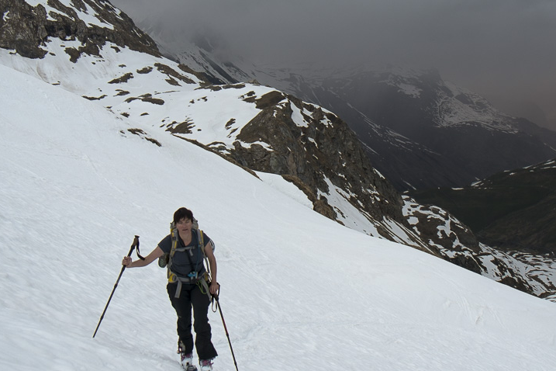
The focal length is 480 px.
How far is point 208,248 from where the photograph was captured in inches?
359

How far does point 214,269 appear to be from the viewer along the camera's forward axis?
923 centimetres

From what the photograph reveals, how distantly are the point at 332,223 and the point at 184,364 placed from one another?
33.5 metres

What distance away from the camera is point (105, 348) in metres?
9.51

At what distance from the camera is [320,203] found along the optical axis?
214ft

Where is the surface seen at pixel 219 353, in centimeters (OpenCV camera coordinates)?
(-133, 397, 1215)

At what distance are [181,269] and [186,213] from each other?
0.98m

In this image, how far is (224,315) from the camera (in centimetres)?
1521

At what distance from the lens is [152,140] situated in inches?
1774

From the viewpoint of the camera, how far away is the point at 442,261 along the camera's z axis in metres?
32.7

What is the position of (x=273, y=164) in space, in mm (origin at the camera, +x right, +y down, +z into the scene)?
(-564, -3579, 80927)

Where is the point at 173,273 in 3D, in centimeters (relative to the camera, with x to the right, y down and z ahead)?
(-181, 155, 909)

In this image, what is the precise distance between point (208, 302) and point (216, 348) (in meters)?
3.72

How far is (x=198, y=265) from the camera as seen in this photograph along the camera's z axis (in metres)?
9.11

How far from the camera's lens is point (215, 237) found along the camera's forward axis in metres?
24.3
